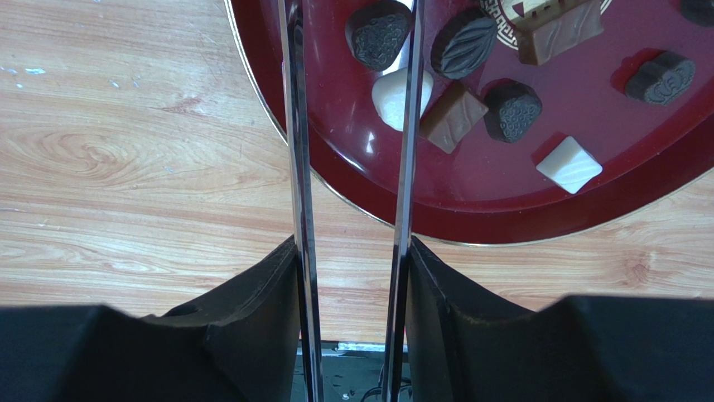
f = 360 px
Q1. Which way, right or left, should the red plate seen at (489, 202) be shifted to be centred horizontally in the image?
A1. left

Q2. In the camera image, which side of the gripper is the white chocolate seen at (569, 166) on: left or right?
A2. right

